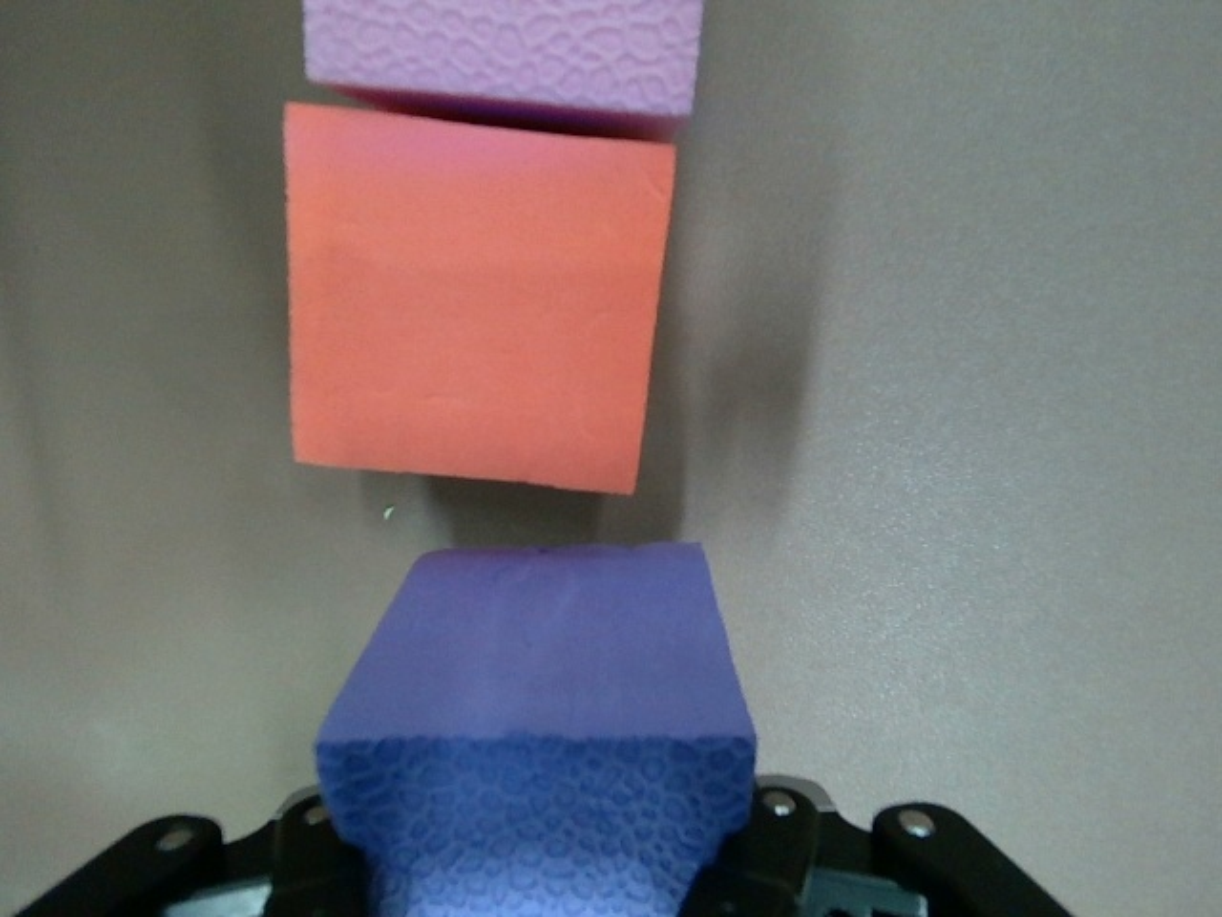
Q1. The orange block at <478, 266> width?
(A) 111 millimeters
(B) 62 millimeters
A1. (B) 62 millimeters

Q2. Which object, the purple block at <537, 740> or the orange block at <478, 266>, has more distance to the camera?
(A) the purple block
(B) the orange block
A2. (B) the orange block

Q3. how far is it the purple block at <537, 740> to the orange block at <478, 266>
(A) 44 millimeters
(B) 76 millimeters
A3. (B) 76 millimeters

